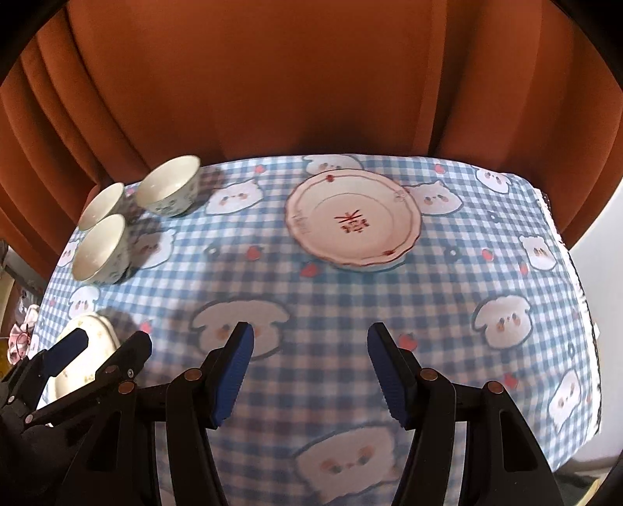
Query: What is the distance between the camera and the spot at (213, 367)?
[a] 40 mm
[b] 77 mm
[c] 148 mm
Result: b
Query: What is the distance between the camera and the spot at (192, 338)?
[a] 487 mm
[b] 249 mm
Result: b
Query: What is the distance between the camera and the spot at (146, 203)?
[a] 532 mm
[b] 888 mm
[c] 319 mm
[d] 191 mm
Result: c
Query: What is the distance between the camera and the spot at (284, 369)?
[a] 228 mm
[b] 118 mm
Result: a
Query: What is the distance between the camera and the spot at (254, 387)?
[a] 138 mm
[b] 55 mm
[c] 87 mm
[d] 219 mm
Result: d
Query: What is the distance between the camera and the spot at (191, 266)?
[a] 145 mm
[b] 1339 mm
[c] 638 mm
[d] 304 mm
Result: d
